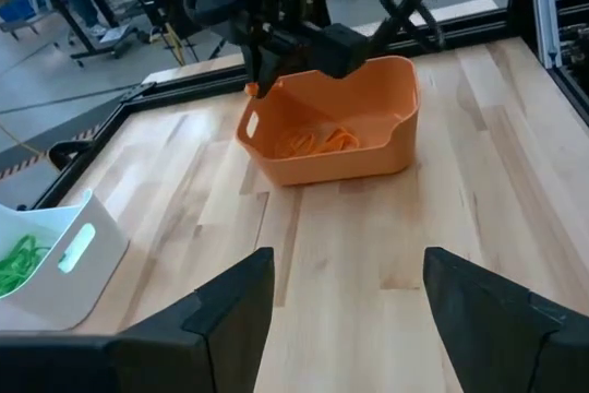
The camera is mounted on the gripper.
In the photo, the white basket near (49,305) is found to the left of the gripper.
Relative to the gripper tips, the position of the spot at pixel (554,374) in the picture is lower.
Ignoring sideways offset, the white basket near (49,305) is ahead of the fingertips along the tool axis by 0.184 m.
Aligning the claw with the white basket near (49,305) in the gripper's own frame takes 0.269 m to the left and 0.154 m down.
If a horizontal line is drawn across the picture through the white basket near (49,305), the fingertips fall above it.
